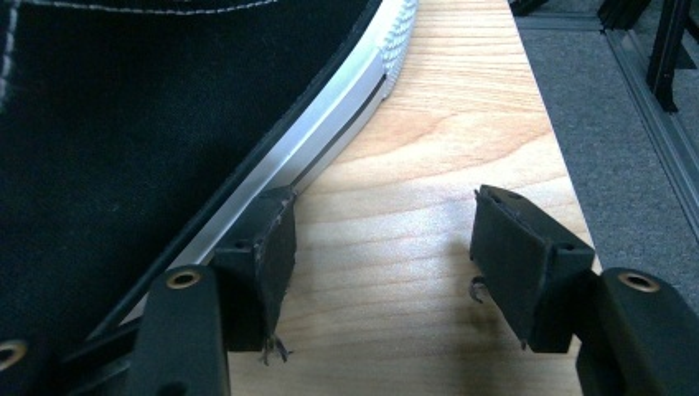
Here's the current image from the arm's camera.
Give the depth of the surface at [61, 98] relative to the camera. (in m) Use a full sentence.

In camera coordinates, the surface at [61, 98] has a depth of 0.062 metres.

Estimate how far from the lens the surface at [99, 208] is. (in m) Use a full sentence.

The surface at [99, 208] lies at roughly 0.076 metres from the camera.

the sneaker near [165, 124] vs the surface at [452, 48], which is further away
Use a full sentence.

From the camera's viewpoint, the farther of the sneaker near [165, 124] and the surface at [452, 48] is the surface at [452, 48].

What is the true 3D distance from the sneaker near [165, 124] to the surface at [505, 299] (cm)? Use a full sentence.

Measured point to point, the sneaker near [165, 124] and the surface at [505, 299] are 8.4 centimetres apart.

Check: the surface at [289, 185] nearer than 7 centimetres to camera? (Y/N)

N.

